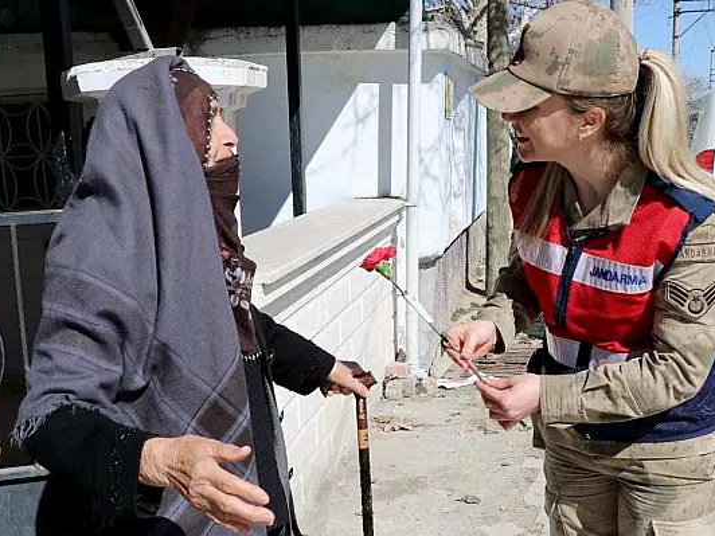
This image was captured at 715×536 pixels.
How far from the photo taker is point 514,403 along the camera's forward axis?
1.84 metres

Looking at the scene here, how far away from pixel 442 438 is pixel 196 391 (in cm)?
355

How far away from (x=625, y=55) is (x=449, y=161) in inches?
206

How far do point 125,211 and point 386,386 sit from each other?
172 inches

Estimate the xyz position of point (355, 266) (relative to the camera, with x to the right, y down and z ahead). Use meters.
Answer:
(-0.01, -0.01, 4.79)

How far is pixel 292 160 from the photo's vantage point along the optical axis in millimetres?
5660

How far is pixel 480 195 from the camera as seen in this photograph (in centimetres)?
1063

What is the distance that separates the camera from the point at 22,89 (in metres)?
5.74

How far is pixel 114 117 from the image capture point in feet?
5.04

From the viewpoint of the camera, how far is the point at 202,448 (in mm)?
1330

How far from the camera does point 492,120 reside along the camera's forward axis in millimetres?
8516

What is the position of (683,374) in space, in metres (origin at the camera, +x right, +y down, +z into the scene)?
(0.70, 0.23, 1.75)

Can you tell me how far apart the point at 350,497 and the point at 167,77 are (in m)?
2.94

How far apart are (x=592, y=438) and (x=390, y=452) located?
9.33 feet

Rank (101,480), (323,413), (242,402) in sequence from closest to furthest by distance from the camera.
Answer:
(101,480) < (242,402) < (323,413)

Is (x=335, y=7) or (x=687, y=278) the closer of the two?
(x=687, y=278)

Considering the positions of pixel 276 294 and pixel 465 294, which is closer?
pixel 276 294

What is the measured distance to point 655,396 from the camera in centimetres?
176

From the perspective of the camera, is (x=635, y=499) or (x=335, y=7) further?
(x=335, y=7)

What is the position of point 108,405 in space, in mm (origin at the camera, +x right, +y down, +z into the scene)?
(-452, 249, 1492)

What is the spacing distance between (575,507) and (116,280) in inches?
52.7

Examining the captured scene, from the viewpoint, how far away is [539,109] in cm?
183

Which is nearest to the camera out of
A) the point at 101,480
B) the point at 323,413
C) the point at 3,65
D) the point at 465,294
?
the point at 101,480
